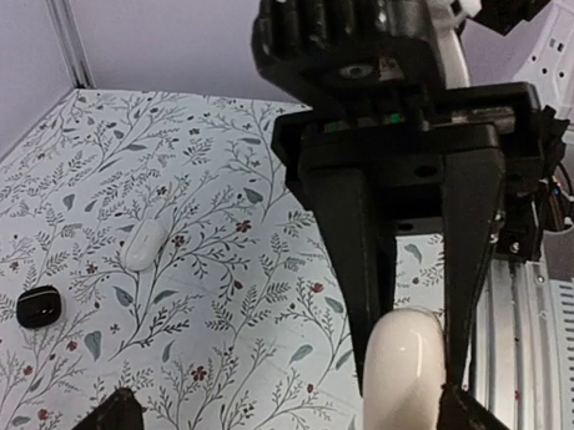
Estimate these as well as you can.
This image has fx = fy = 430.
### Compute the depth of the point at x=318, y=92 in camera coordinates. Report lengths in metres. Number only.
0.096

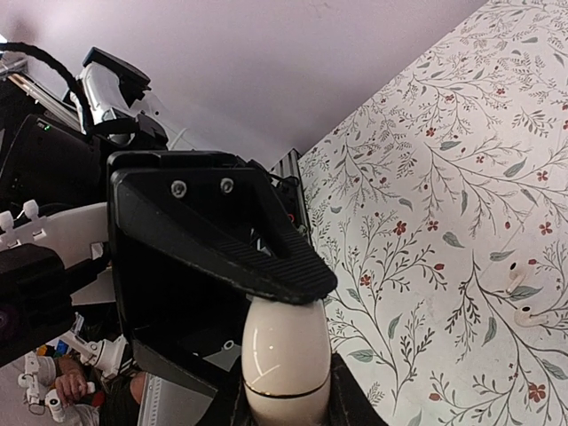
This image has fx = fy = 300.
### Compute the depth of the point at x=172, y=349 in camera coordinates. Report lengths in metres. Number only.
0.113

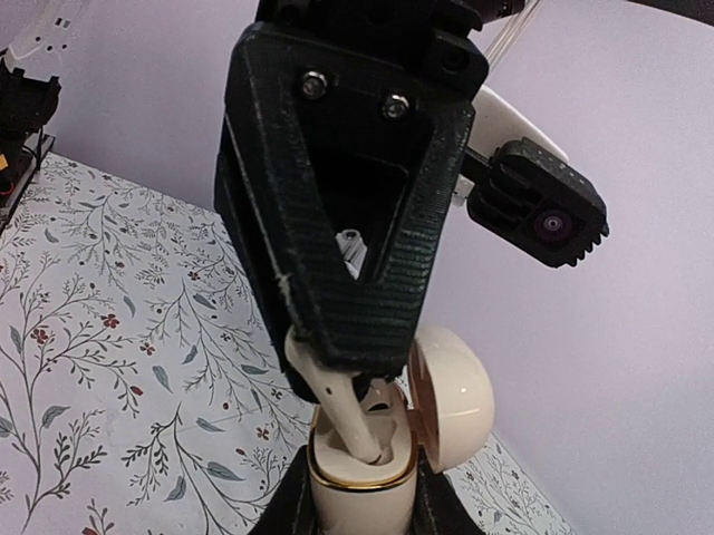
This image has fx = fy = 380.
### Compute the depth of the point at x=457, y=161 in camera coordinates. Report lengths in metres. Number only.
0.088

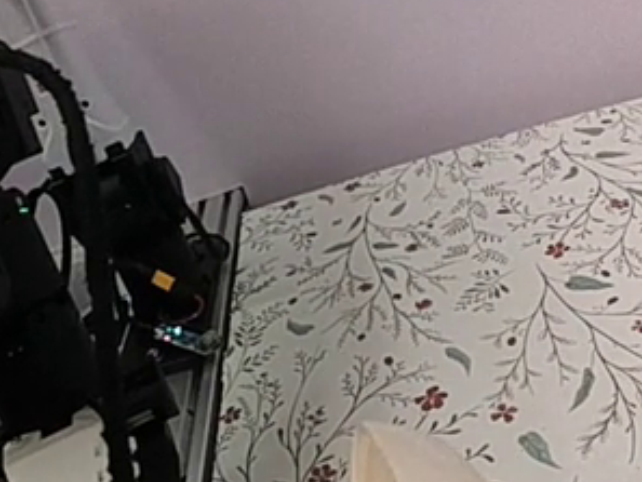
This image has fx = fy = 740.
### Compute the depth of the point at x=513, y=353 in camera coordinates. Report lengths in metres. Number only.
0.424

